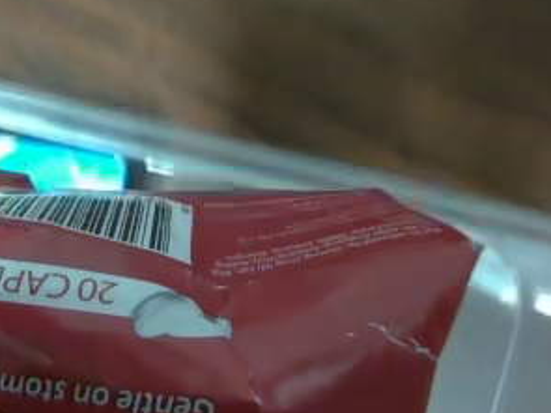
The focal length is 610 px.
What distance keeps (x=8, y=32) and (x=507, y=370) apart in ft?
0.683

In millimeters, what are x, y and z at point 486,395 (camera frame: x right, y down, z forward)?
(72, 66, 228)

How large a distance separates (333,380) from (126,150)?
149 mm

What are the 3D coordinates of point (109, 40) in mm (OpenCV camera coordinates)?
(-56, -56, 197)

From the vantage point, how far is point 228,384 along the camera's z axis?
6.4 cm

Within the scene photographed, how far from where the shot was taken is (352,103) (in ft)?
0.693

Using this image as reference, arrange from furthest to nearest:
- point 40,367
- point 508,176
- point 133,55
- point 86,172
point 508,176 > point 133,55 > point 86,172 > point 40,367

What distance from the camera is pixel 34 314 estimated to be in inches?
2.45

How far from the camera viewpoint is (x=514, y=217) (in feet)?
0.732

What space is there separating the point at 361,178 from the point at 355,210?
0.446ft

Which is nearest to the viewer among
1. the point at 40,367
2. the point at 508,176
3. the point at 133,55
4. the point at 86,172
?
the point at 40,367

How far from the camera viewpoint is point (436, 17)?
0.213 metres

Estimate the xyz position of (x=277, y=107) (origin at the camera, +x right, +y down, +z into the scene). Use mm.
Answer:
(0, -33, 208)

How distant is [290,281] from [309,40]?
6.04 inches

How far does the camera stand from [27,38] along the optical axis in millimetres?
193

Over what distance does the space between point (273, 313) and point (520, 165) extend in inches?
6.99

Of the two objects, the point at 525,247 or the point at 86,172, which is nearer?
the point at 86,172

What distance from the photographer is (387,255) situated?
0.239 feet

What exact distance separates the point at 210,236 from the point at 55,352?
0.87 inches

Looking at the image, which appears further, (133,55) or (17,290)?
(133,55)

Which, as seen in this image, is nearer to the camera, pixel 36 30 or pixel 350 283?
pixel 350 283

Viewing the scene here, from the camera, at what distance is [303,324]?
66 millimetres

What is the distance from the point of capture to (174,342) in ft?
0.208
